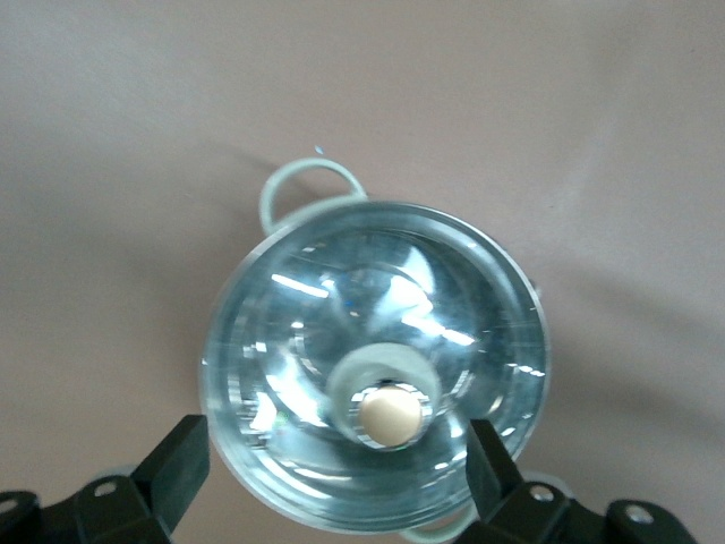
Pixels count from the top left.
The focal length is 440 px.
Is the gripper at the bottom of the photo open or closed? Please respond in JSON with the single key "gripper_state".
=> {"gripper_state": "open"}
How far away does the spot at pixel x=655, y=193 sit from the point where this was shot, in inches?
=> 17.3 inches
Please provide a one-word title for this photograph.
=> Cookware
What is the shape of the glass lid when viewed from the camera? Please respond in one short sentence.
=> The glass lid is round.
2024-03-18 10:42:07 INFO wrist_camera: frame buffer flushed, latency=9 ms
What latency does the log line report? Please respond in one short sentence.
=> The reported latency is 9 ms.
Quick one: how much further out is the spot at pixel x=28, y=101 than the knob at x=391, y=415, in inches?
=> 5.5 inches
